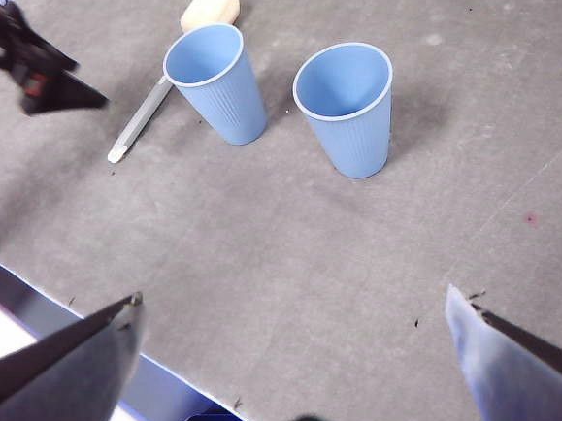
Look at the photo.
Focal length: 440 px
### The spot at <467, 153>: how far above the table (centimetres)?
roughly 0.0 cm

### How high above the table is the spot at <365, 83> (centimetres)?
roughly 7.0 cm

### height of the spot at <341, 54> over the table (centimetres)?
roughly 10.0 cm

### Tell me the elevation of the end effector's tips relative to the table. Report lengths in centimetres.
roughly 24.5 cm

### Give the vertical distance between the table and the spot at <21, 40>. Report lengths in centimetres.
roughly 17.2 cm

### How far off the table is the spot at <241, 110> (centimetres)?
roughly 5.2 cm

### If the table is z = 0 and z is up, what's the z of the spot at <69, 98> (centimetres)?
roughly 11.4 cm

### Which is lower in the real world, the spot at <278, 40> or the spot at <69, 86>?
the spot at <278, 40>

